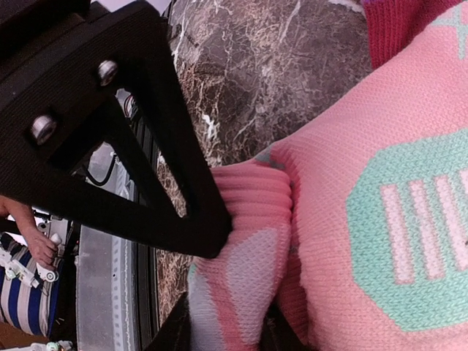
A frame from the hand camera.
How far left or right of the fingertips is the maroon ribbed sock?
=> right: 5.6 cm
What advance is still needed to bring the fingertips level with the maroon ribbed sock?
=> about 1.4 cm
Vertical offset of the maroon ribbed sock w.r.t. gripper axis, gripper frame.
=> up: 10.8 cm
